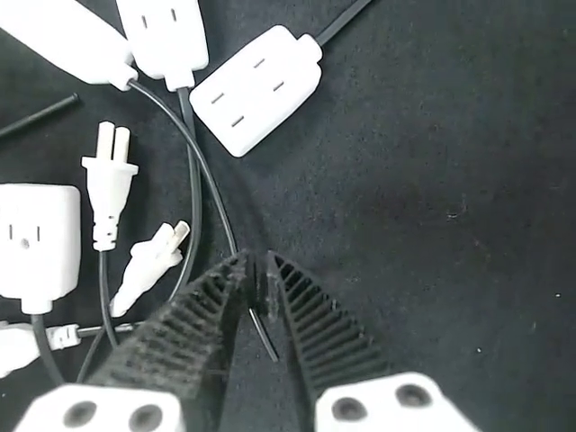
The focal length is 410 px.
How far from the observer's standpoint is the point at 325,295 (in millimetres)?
110

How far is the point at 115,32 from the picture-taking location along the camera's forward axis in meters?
0.165

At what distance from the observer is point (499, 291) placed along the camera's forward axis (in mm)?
178

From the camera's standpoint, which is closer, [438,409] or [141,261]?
[438,409]

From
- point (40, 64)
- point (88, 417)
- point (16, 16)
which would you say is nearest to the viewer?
point (88, 417)

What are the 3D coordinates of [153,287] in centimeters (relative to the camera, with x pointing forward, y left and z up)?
(18.7, 5.9, -3.5)

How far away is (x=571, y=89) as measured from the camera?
170mm

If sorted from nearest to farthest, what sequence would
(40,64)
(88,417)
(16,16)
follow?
(88,417) → (16,16) → (40,64)

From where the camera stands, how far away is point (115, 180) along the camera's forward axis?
0.167 meters

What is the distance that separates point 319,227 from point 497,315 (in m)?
0.086

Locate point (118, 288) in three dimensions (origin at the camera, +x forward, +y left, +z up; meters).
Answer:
(0.188, 0.075, -0.036)

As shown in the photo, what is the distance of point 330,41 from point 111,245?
127 millimetres

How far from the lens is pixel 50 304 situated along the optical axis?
0.585 feet

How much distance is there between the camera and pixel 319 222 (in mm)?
180

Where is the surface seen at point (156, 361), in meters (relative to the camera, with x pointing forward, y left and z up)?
(0.088, 0.027, -0.032)

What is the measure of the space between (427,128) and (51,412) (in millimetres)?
161

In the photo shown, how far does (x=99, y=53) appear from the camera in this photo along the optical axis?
0.160 meters

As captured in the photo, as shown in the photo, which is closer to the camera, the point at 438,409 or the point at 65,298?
the point at 438,409

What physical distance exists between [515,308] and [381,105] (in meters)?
0.105

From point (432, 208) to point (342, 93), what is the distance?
0.063 m

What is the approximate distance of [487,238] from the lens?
0.177 meters

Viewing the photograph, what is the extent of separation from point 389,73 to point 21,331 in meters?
0.197
